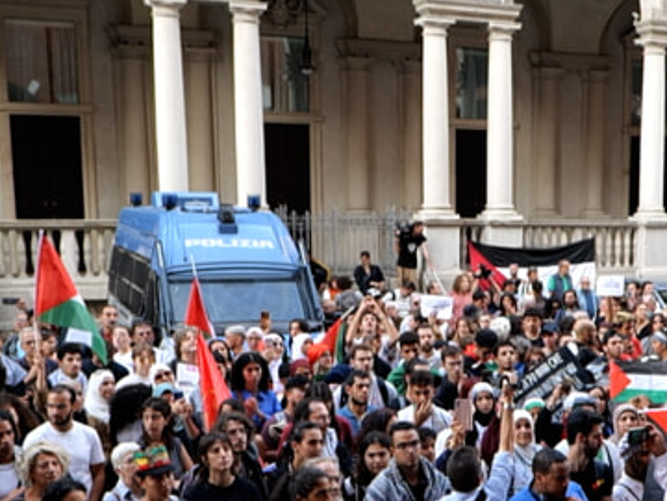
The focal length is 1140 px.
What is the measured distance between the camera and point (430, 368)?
10133 mm

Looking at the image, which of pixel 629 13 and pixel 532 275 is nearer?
pixel 532 275

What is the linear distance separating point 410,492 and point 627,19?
21.4m

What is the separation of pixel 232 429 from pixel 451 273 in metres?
13.2

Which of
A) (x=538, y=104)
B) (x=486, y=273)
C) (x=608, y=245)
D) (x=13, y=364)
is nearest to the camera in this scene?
(x=13, y=364)

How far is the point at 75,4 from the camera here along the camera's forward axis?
22.9 metres

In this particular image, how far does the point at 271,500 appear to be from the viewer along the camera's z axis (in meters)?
6.06

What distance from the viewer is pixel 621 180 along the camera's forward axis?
26.2 m

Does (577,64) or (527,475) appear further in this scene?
(577,64)

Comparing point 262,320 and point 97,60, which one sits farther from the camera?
point 97,60

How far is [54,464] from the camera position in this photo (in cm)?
612

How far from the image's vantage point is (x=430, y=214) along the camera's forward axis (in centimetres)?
1996

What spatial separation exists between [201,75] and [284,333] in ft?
35.8

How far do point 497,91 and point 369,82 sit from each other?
4.64 m

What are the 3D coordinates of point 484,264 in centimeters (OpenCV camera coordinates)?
(230, 22, 1721)

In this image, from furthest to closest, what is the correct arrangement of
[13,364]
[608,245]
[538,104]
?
[538,104], [608,245], [13,364]

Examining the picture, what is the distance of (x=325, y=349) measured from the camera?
1125cm

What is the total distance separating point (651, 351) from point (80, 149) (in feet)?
49.6

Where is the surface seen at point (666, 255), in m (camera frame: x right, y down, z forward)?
(6.32, 0.07, 21.20)

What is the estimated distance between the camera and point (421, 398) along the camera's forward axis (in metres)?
7.88

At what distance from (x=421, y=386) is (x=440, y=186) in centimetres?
1207

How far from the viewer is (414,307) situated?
48.2 ft

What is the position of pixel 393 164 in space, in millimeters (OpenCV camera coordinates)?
(1359, -1795, 24848)
